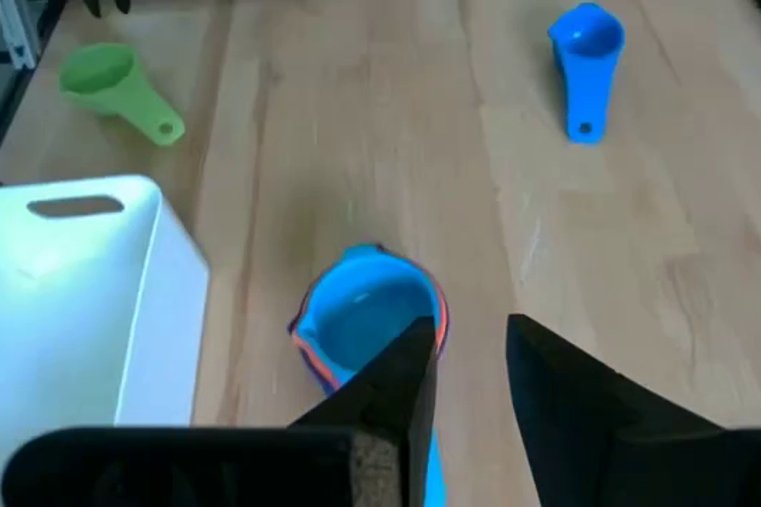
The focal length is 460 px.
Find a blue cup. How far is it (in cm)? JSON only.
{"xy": [376, 292], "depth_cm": 27.9}
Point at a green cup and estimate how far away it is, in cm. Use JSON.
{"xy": [105, 84], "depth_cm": 39.6}
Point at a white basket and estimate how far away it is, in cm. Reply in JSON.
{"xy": [89, 281], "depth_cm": 33.0}
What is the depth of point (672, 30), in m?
0.449
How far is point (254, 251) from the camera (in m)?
0.343
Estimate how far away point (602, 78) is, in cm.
38.5
